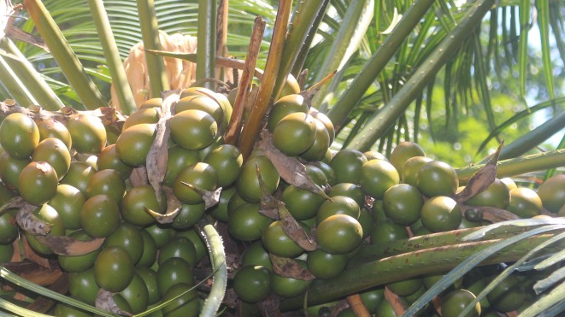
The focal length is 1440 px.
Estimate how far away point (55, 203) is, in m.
1.48
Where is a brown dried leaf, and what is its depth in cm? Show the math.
Position in the image: (160, 147)
Endpoints: (157, 198), (169, 94)
Span in the image = sqrt((169 - 157)^2 + (198 - 94)^2) = 105 px
Physical span ≈ 10.8 cm
Distance from the camera = focal length * physical span / span in the image = 1440 * 10.8 / 105 = 148.1 cm
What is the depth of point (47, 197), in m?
1.48
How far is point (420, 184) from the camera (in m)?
1.55
